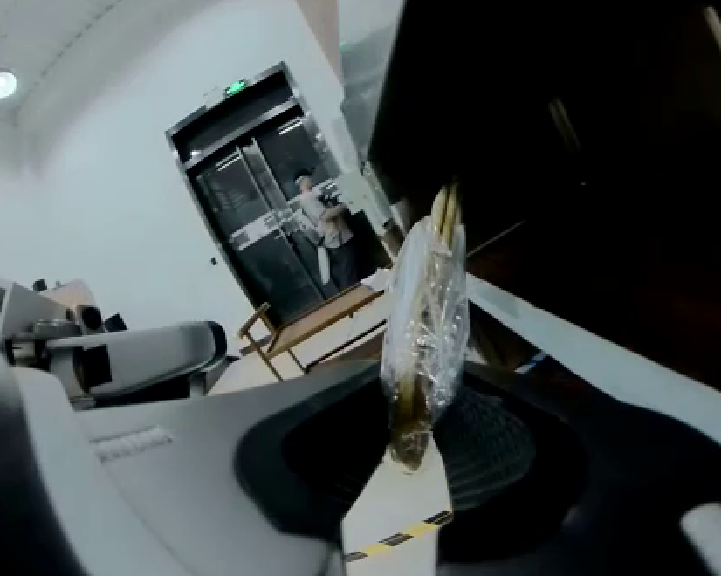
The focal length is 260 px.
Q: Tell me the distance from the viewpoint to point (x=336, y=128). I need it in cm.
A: About 227.7 cm
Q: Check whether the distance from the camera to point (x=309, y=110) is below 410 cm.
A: Yes
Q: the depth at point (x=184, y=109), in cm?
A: About 285.8 cm
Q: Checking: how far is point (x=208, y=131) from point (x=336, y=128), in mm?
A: About 2111 mm
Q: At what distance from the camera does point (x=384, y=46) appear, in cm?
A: About 11.3 cm
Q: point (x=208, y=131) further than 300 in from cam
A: No
